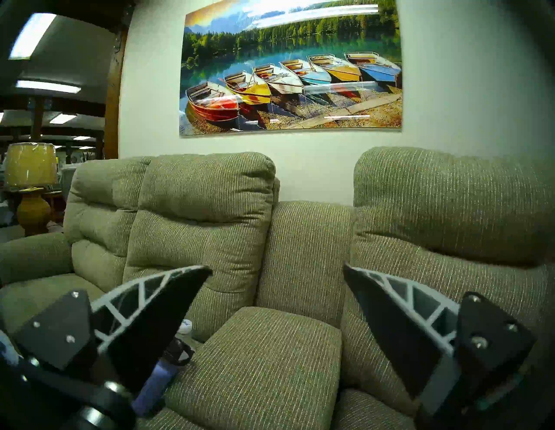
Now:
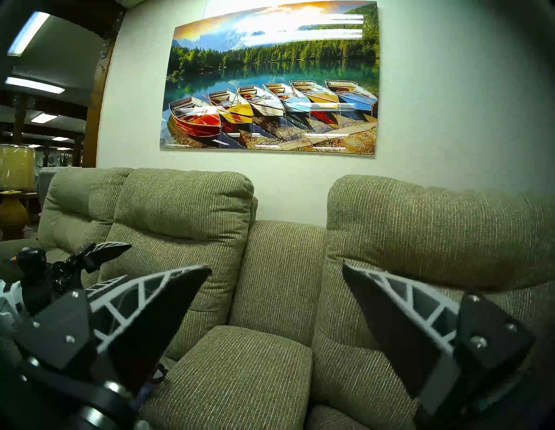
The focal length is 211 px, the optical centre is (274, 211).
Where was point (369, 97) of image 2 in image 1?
[392, 67]
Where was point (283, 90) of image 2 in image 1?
[300, 66]
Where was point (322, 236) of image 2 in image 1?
[349, 214]
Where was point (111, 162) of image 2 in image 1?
[133, 153]
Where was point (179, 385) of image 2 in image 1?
[205, 367]
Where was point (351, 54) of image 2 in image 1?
[369, 25]
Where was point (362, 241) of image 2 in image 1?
[393, 215]
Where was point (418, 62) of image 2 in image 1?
[439, 31]
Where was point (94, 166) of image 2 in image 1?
[116, 157]
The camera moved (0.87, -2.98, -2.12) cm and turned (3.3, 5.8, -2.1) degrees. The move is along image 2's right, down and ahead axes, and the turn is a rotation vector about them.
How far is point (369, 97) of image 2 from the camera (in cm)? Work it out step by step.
In image 1: (392, 67)
Lens distortion: too large to triangulate
Estimated depth ≈ 88.8 cm
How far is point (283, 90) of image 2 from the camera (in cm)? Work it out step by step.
In image 1: (300, 66)
Lens distortion: too large to triangulate
Estimated depth ≈ 99.2 cm
